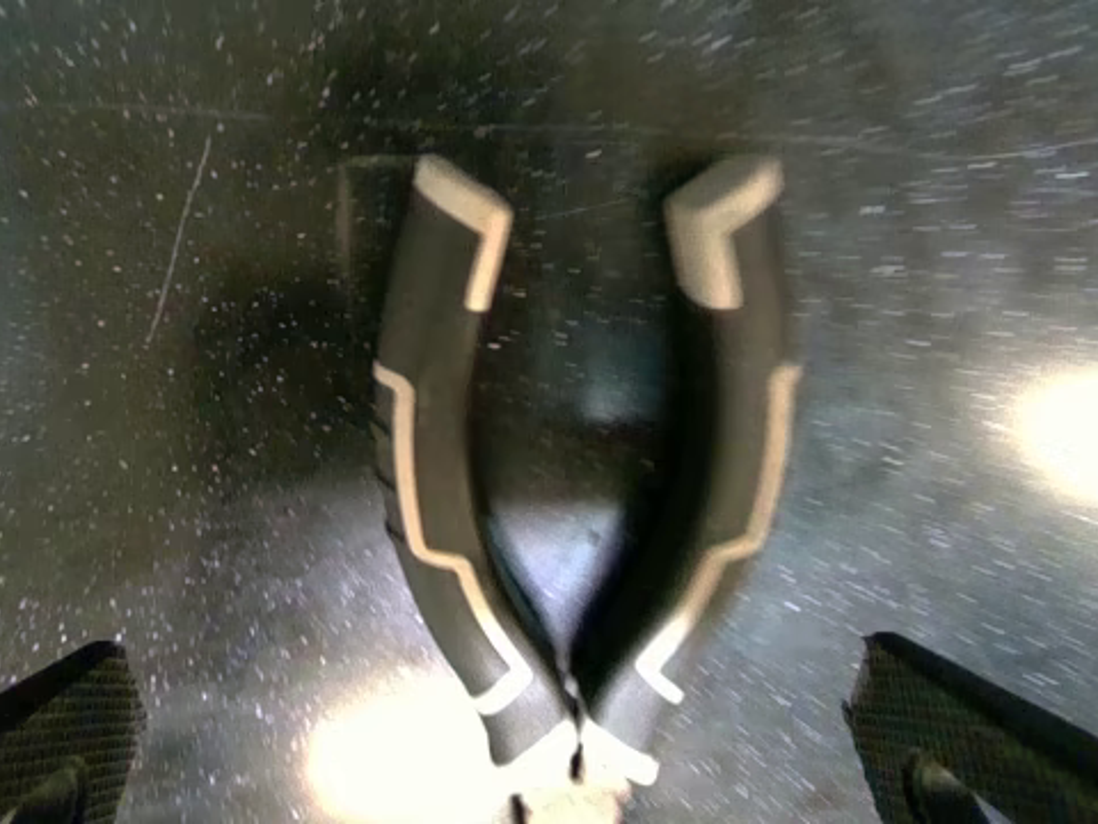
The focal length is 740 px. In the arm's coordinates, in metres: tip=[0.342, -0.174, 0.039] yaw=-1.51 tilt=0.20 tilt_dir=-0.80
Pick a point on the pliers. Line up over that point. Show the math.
Pliers: pixel (579, 708)
Where the gripper would land: (472, 636)
Offset right in the picture ≈ 0.017 m
Offset up in the picture ≈ -0.017 m
Picture right, in the arm's axes = (cos(yaw), sin(yaw)) = (cos(-1.51), sin(-1.51)) = (0.061, -0.998)
Picture up, in the arm's axes = (-sin(yaw), cos(yaw)) = (0.998, 0.061)
Move = offset right * picture right + offset up * picture up = 0.017 * (0.061, -0.998) + (-0.017) * (0.998, 0.061) = (-0.016, -0.018) m
Goal = tip + move = (0.342, -0.174) + (-0.016, -0.018) = (0.326, -0.192) m
Distance to move = sqrt((-0.016)^2 + (-0.018)^2) = 0.024 m
Lined up before the move (within 0.02 m)? 0.024 >= 0.02, so no
